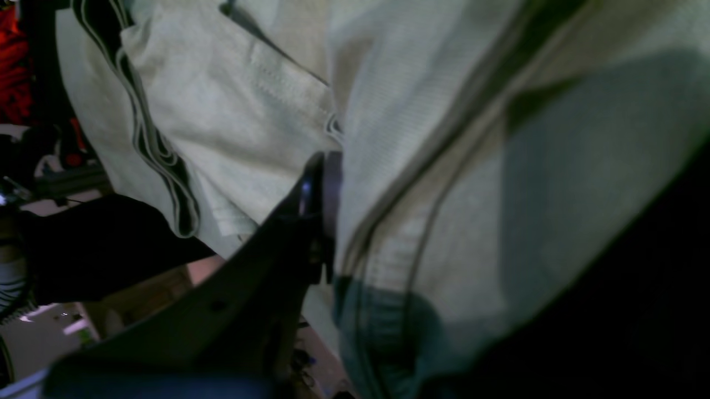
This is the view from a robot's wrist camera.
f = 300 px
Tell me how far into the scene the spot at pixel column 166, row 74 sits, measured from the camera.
approximately 0.158 m
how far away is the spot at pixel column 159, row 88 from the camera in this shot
approximately 0.161 m
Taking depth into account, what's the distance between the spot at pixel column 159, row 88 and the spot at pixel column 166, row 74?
approximately 0.009 m
